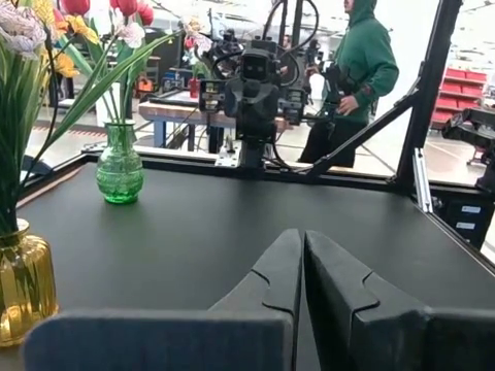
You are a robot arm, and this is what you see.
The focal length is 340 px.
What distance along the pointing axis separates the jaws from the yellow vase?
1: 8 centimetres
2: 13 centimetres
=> 2
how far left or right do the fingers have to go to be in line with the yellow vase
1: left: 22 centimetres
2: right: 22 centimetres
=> 1
